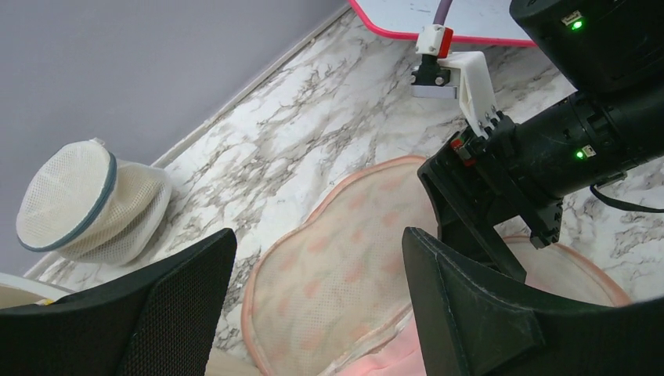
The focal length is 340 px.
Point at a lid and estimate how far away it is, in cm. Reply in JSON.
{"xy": [70, 188], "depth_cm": 47.0}
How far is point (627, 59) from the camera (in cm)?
15.6
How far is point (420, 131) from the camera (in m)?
0.48
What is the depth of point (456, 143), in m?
0.22
